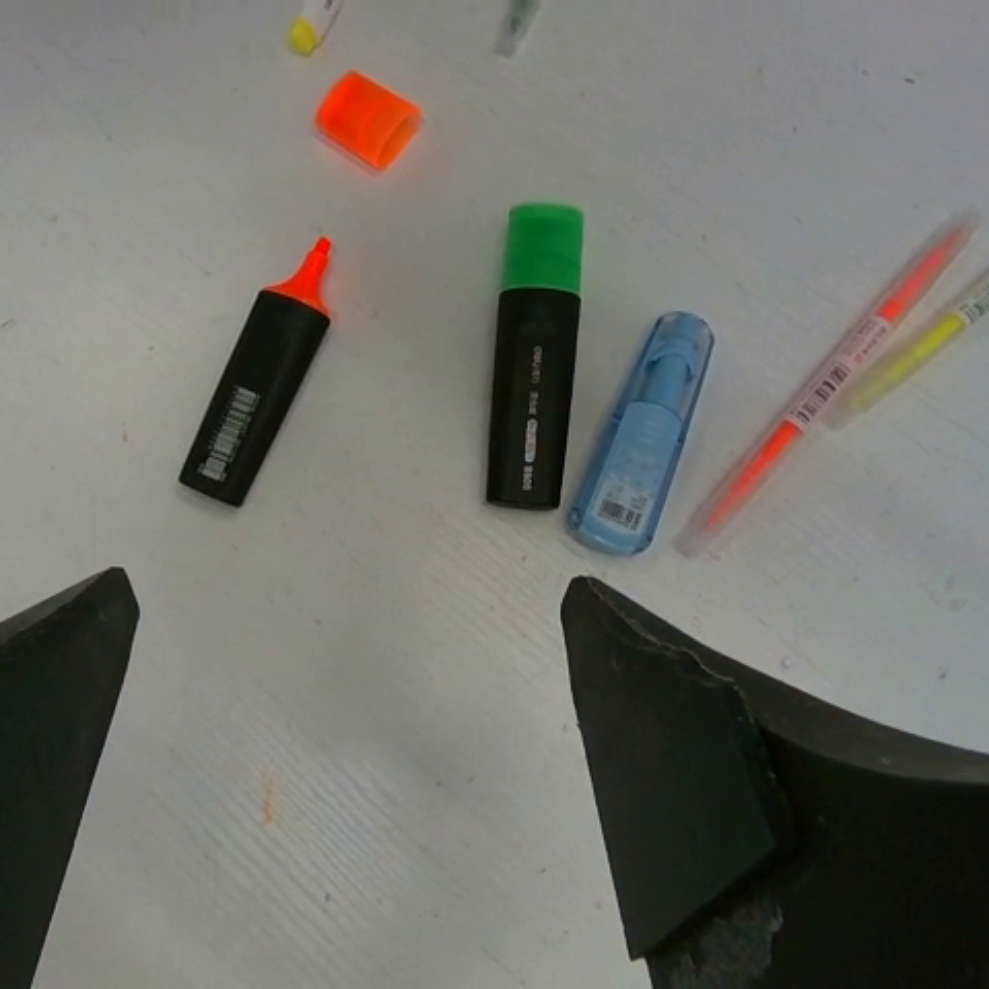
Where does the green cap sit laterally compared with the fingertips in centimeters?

right by 6.2 cm

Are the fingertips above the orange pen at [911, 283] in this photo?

no

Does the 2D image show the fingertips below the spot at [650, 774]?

no

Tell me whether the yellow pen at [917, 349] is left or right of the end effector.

right

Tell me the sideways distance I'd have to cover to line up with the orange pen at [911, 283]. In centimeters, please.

right by 18.7 cm

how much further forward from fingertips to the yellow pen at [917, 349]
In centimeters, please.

approximately 12.9 cm

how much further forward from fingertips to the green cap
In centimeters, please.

approximately 16.4 cm

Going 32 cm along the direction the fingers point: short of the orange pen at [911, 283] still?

no

